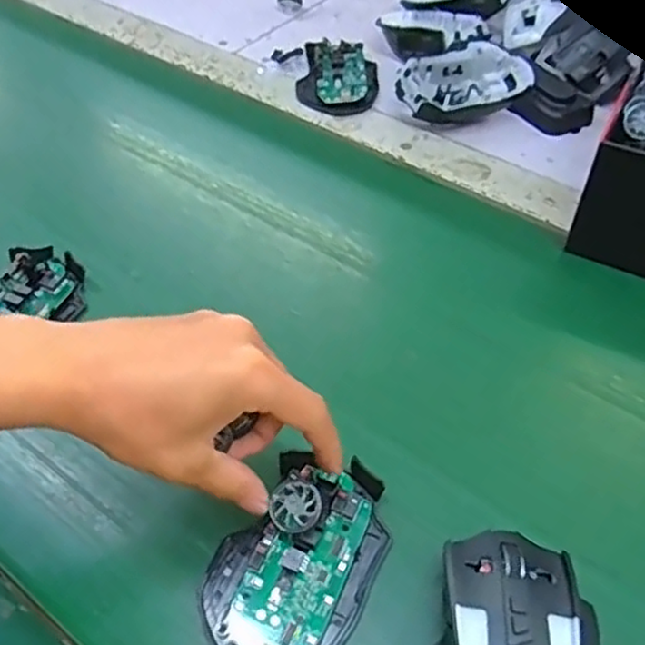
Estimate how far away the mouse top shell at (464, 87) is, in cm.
59.9
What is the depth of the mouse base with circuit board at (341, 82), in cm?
64.0
